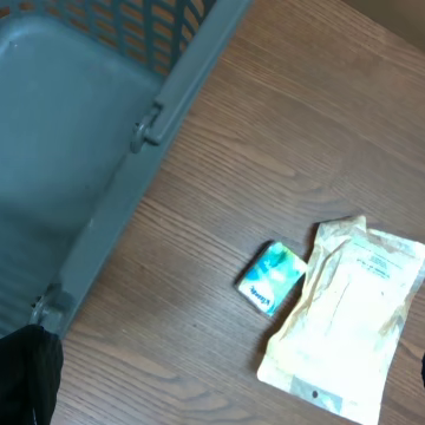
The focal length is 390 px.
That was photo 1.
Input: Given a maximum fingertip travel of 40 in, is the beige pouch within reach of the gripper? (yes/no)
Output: yes
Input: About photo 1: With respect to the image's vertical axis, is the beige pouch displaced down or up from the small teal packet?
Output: down
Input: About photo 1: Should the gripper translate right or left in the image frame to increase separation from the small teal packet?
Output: left
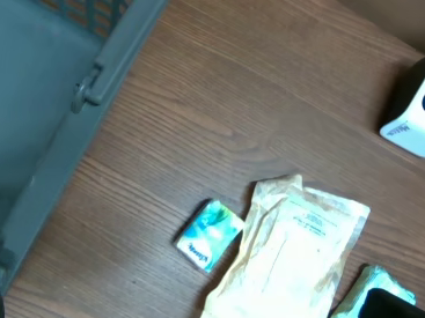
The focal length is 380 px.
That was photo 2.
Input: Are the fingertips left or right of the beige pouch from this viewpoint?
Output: left
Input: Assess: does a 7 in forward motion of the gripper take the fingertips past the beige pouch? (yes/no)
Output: no
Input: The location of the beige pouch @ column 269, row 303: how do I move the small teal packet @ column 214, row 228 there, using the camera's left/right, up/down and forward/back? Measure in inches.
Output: 2.5 right, 3.4 down and 0.1 back
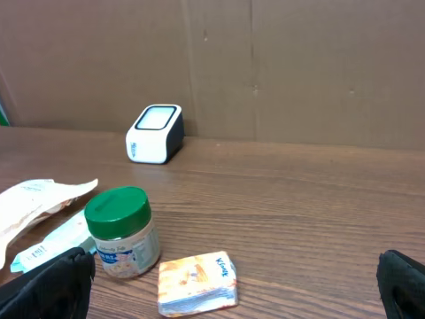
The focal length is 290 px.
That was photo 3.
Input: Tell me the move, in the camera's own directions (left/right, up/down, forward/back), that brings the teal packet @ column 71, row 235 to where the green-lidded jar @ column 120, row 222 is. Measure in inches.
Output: 3.6 right, 1.3 up and 2.8 back
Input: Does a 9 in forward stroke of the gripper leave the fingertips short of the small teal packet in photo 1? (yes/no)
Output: yes
